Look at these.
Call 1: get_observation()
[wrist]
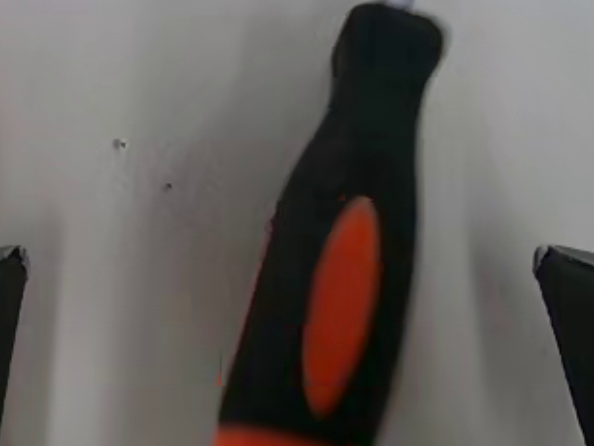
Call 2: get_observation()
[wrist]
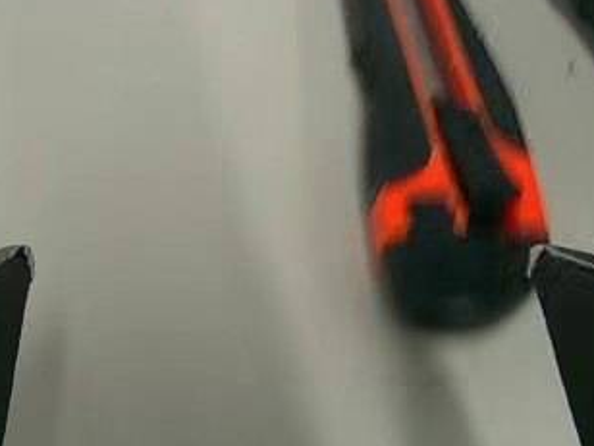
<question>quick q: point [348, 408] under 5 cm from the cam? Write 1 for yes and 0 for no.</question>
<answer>0</answer>
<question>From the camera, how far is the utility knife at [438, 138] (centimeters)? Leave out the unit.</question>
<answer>15.7</answer>
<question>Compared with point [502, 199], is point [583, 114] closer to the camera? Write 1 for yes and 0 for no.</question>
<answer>0</answer>
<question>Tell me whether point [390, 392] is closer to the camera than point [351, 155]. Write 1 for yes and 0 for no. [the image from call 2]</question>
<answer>1</answer>
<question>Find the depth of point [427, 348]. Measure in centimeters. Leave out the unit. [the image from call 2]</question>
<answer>14.2</answer>
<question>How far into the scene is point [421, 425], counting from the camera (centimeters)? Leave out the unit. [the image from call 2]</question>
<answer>13.3</answer>
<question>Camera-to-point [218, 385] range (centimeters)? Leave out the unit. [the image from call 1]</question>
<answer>10.6</answer>
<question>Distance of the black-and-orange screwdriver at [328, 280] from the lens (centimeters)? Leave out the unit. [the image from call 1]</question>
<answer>9.7</answer>
